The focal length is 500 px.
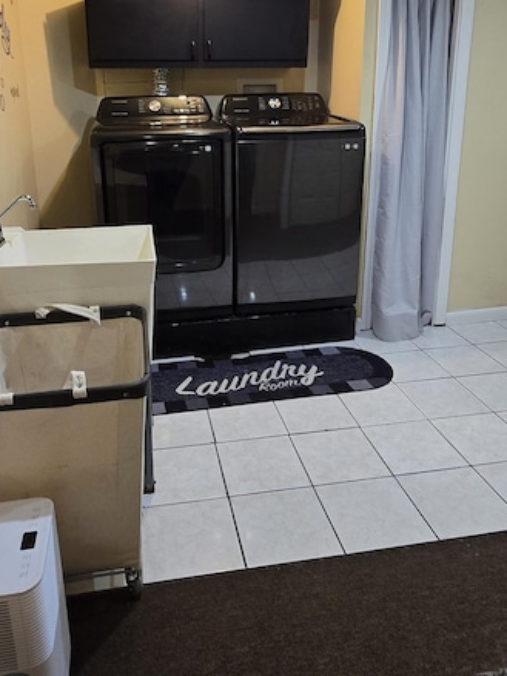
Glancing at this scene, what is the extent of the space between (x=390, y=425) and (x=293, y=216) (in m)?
1.15

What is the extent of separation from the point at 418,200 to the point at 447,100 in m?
0.59

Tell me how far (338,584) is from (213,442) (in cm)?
75

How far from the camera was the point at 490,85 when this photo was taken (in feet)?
8.98

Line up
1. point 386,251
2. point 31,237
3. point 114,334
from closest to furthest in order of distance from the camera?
point 114,334
point 31,237
point 386,251

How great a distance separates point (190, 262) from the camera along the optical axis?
2678 mm

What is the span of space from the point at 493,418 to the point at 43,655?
6.70 ft

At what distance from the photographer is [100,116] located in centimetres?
265

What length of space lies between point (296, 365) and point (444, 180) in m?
1.39

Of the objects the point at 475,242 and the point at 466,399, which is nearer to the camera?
the point at 466,399

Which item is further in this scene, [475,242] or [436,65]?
[475,242]

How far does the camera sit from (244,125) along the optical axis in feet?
8.75

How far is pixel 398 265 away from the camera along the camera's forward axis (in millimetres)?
3021

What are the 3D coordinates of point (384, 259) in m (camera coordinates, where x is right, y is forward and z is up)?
(0.76, 2.96, 0.50)

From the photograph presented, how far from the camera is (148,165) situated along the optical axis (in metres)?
2.41

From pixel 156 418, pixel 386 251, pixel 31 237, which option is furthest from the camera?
pixel 386 251

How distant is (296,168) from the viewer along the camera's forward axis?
2.58 meters

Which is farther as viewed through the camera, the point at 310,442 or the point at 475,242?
the point at 475,242

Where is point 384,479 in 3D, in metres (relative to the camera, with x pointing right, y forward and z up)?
(0.49, 2.12, -0.50)

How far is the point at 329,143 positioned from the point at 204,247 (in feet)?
2.87

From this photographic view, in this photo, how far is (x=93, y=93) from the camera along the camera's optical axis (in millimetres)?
2787

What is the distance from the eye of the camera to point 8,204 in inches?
83.8

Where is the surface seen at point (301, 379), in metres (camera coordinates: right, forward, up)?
(0.24, 2.73, -0.17)
